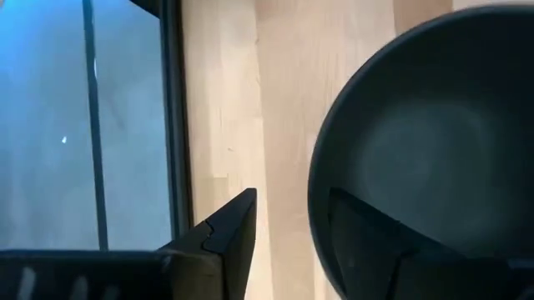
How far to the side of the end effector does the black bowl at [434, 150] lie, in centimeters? 10.0 cm right, roughly.
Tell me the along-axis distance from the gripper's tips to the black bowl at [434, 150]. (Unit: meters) 0.073 m more.
